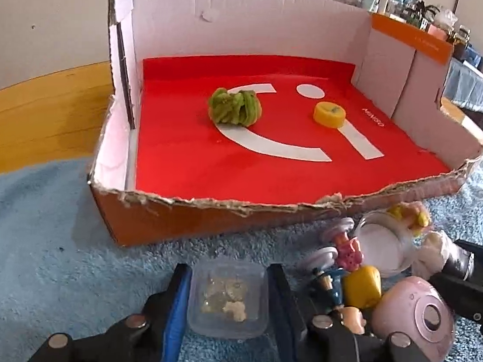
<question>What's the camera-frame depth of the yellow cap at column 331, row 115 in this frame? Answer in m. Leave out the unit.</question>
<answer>0.213</answer>
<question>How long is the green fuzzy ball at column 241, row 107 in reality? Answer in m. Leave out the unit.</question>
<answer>0.040</answer>
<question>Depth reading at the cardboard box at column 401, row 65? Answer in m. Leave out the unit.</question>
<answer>0.214</answer>
